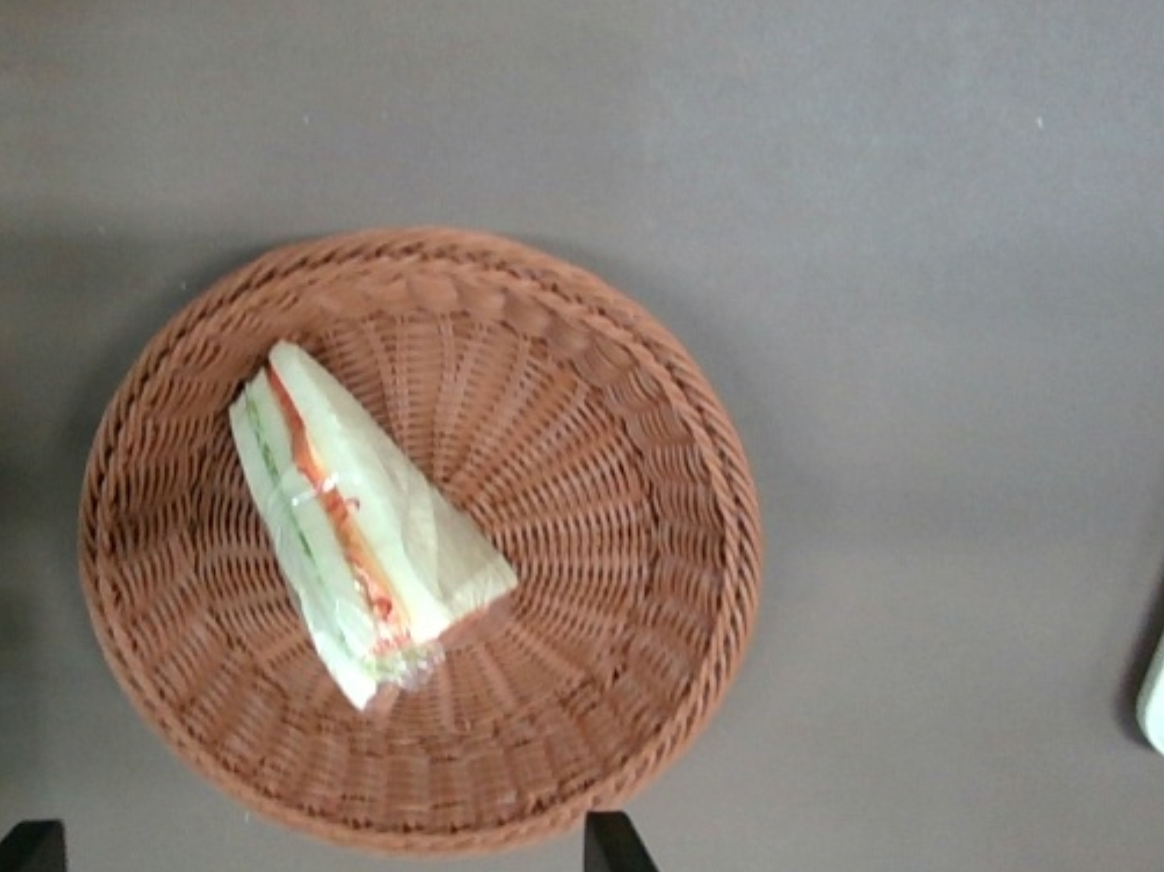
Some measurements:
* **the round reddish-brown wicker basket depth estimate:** 0.407 m
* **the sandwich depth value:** 0.330 m
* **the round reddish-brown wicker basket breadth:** 0.290 m
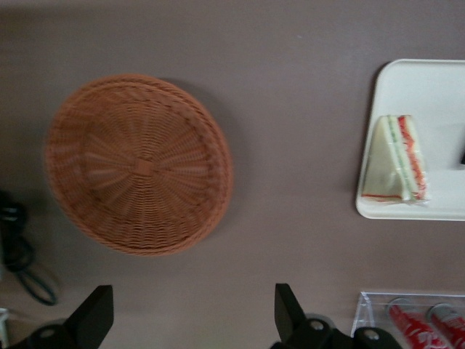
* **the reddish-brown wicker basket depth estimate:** 0.469 m
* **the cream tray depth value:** 0.436 m
